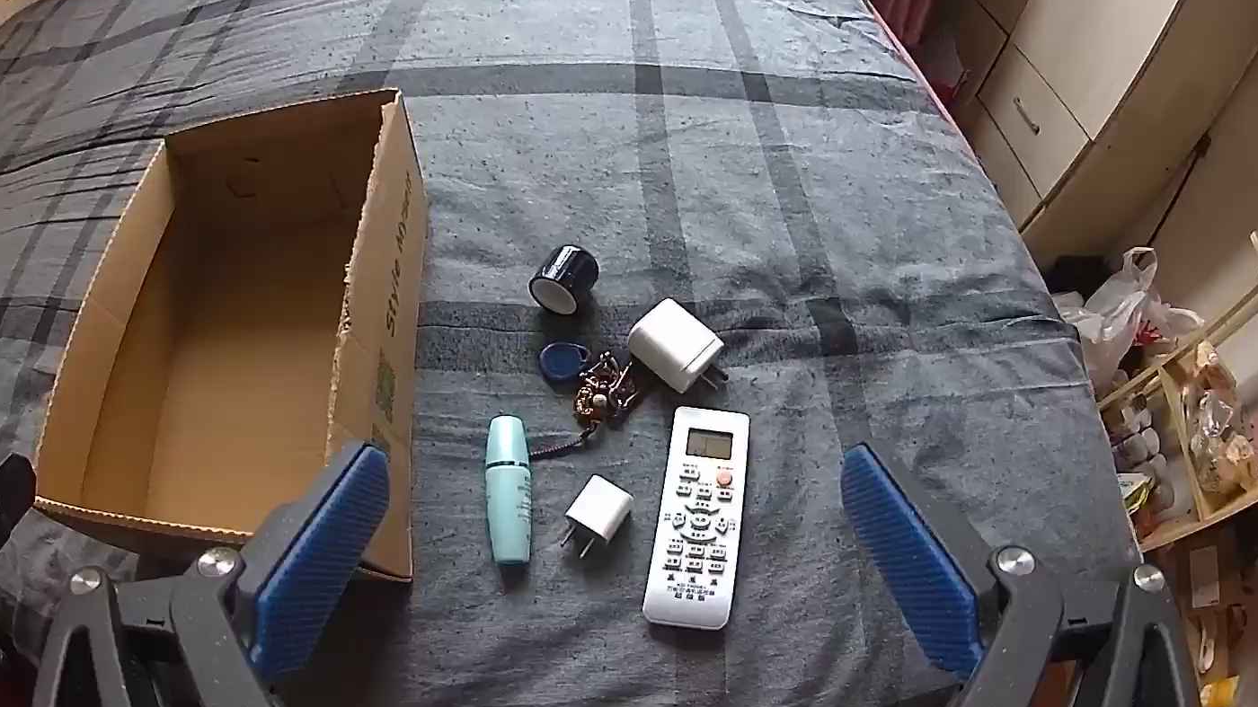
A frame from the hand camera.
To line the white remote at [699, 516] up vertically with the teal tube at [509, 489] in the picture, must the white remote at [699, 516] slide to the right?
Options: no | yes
no
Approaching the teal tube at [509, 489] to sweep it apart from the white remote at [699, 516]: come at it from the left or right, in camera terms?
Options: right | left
right
